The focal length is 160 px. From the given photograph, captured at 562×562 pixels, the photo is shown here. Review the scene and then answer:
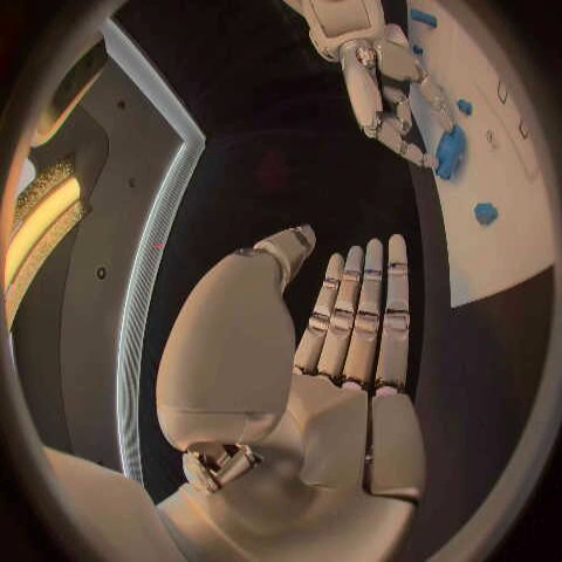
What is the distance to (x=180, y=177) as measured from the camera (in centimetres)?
126.5

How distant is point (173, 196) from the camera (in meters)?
1.230

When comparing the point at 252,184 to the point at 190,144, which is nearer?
the point at 252,184

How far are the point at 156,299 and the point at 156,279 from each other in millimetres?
156

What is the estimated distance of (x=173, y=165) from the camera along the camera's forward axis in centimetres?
120.2

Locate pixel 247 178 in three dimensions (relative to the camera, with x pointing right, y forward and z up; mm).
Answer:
(-234, 962, 549)

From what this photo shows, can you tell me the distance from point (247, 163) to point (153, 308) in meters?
1.207

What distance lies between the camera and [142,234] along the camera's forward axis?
1.043m

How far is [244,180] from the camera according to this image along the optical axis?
96.9cm

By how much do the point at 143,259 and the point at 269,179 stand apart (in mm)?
1188

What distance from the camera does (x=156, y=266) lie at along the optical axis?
3.752 ft

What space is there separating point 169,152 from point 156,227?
0.625 metres

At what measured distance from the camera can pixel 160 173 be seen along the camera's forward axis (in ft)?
3.624

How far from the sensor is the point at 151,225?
3.599ft

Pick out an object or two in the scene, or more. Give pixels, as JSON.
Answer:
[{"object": "gear", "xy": [450, 151]}]

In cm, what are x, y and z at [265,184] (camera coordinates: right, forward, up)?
(-10.6, 88.3, 46.5)
